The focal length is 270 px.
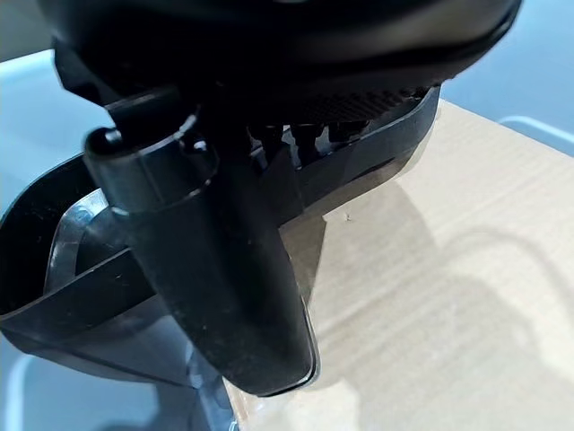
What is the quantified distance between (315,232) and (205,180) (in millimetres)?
103

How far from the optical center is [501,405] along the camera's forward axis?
89mm

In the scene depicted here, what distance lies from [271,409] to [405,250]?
0.292 ft

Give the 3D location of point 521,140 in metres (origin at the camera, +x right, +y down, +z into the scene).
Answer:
(0.144, -0.052, 0.166)

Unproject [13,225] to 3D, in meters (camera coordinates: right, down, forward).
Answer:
(-0.163, 0.001, 0.160)

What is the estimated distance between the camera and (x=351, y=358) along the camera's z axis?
0.105 meters

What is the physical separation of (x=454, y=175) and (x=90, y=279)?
0.611 ft

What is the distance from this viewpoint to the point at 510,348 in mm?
99

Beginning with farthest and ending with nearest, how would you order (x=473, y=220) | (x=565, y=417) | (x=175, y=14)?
(x=473, y=220) → (x=565, y=417) → (x=175, y=14)

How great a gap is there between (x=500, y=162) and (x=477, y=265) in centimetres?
7.9

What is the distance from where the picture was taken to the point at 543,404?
87mm

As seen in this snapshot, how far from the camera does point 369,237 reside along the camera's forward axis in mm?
138

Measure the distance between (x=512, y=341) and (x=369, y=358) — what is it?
0.052 metres

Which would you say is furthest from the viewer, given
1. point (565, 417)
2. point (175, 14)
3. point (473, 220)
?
point (473, 220)

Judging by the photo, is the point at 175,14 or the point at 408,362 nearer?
the point at 175,14

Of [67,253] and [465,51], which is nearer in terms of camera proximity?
[465,51]

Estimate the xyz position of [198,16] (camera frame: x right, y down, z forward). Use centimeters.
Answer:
(-1.3, -3.2, 4.1)

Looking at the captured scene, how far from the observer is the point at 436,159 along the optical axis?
0.549ft

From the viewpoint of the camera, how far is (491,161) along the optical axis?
16.0 cm

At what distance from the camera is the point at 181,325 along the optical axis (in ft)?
0.203

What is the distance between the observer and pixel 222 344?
0.216ft

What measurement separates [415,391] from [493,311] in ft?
0.148

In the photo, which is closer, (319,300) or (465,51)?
(465,51)
